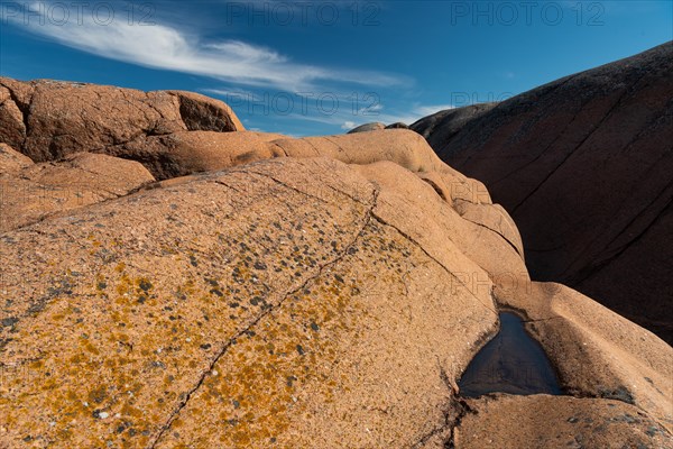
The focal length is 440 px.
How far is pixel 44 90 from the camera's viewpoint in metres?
7.64

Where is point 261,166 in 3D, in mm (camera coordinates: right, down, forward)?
(-931, -721, 5543)

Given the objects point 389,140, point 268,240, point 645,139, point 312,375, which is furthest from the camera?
point 645,139

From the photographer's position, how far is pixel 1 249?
328 centimetres

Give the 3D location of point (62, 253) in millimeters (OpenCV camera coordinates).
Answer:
(-2054, 214, 3324)

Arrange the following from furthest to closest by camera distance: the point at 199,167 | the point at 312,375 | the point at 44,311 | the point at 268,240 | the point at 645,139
1. the point at 645,139
2. the point at 199,167
3. the point at 268,240
4. the point at 312,375
5. the point at 44,311

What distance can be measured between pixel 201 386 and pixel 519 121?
23593 mm

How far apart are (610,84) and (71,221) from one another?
21.7m

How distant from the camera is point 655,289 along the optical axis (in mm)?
12109

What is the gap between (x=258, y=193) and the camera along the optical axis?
494 cm

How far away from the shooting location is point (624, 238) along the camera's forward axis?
1386 cm

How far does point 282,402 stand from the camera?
3.28 metres

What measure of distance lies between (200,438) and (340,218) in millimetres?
3016

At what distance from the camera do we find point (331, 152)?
958 centimetres

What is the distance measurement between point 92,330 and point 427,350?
3.04m

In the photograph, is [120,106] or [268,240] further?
[120,106]

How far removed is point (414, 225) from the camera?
20.3ft

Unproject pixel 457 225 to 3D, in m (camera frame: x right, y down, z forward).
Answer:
(2.29, 0.01, 8.44)

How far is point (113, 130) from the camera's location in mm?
7867

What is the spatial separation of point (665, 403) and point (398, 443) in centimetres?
321

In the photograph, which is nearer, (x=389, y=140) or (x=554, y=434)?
(x=554, y=434)

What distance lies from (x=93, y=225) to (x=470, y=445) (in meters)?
3.64

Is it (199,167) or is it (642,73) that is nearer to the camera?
(199,167)
